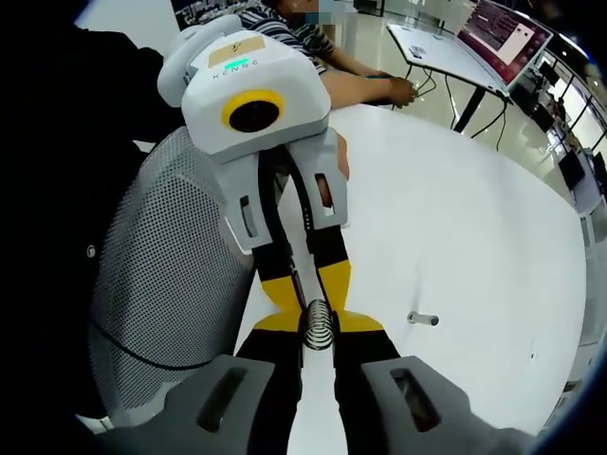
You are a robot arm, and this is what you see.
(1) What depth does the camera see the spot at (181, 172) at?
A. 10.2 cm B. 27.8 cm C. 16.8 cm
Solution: C
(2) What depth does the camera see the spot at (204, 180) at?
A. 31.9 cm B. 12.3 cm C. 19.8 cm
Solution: C
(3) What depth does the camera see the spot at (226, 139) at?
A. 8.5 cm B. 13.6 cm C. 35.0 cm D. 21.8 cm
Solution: A
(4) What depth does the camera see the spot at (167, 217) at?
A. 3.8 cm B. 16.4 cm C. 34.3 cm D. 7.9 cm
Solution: B
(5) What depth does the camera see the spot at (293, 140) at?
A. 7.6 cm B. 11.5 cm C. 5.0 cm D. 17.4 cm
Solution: B
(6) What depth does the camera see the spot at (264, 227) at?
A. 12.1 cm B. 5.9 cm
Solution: A
